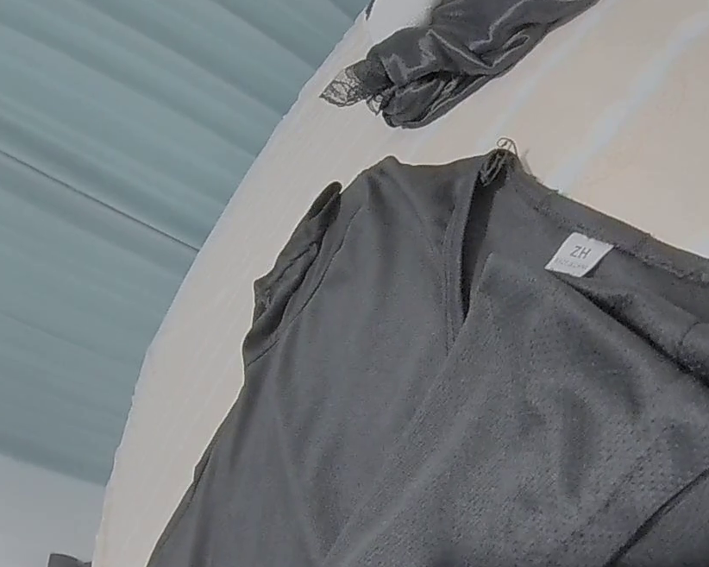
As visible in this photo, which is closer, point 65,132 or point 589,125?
point 589,125

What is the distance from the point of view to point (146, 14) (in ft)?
4.477

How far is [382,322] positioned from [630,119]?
14.7 centimetres

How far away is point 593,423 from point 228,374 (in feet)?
1.378

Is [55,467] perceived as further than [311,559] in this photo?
Yes

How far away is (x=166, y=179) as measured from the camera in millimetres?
1644

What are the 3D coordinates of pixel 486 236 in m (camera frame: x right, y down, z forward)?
(0.057, -0.021, 0.191)

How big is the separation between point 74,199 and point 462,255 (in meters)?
1.826

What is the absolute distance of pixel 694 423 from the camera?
76mm

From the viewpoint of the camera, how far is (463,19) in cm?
28.0

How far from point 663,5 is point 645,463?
216 mm

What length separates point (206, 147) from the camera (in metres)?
1.611

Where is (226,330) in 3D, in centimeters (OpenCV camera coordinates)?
(-16.2, 5.5, 56.5)

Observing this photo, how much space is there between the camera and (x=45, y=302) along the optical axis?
5.851 ft

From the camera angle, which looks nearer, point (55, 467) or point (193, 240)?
point (193, 240)

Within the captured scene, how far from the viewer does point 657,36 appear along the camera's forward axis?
0.164 m

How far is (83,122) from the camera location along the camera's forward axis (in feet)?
4.905

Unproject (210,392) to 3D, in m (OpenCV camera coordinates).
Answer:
(-0.167, 0.119, 0.503)

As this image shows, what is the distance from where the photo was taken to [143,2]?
4.405 feet

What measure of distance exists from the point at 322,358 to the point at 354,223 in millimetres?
98

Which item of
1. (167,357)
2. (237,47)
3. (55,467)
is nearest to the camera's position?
(167,357)

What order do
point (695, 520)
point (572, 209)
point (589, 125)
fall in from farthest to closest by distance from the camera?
point (589, 125) → point (572, 209) → point (695, 520)

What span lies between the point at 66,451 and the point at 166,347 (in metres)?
1.686
